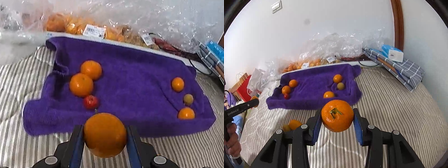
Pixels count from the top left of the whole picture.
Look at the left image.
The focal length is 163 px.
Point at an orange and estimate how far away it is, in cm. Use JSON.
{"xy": [105, 134], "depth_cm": 10.3}
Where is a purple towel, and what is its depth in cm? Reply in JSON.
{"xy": [134, 87], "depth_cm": 33.3}
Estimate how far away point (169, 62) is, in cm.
40.4
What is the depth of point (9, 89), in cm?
25.6
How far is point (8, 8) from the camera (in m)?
0.27
